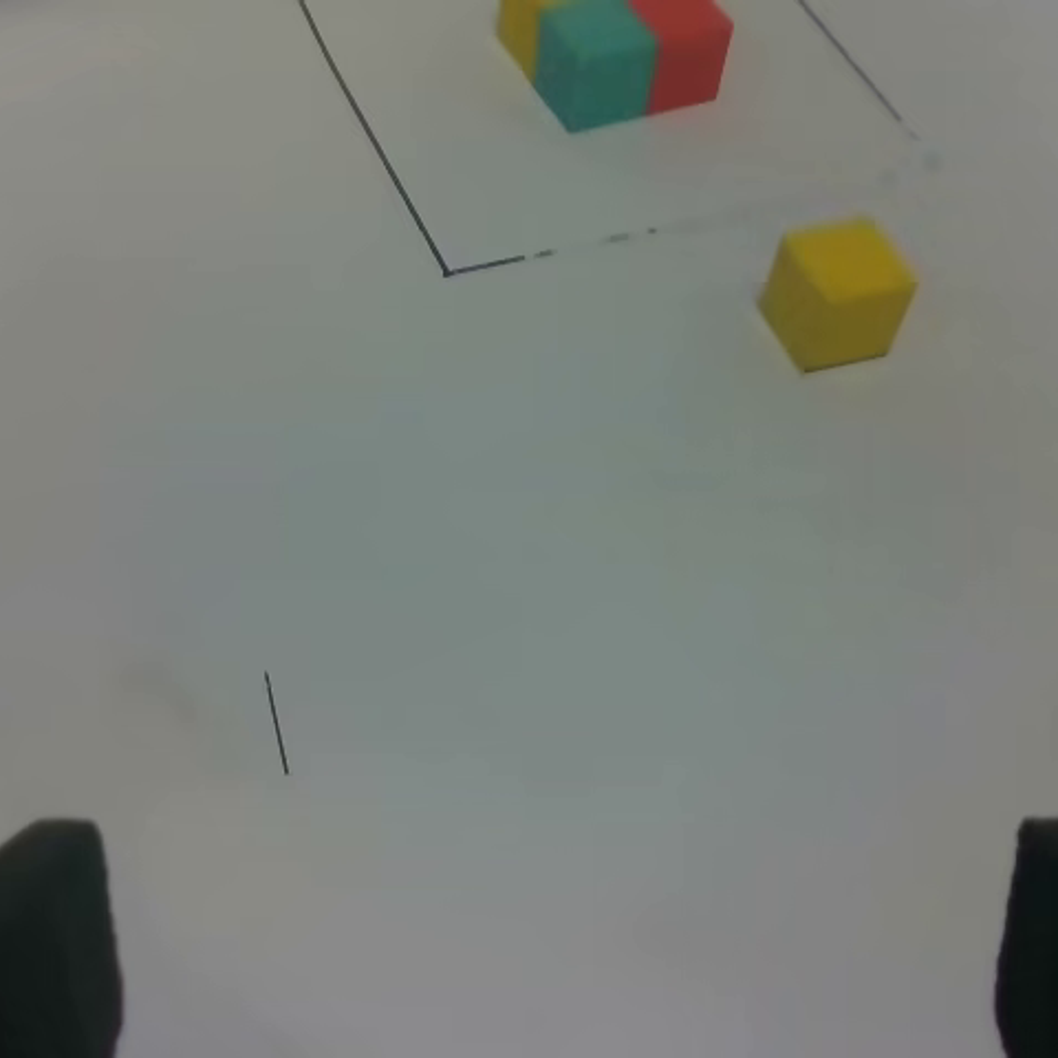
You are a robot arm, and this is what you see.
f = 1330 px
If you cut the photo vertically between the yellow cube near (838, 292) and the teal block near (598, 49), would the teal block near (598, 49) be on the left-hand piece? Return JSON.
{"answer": "yes"}
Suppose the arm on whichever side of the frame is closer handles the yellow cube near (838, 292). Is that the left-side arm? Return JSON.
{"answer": "no"}
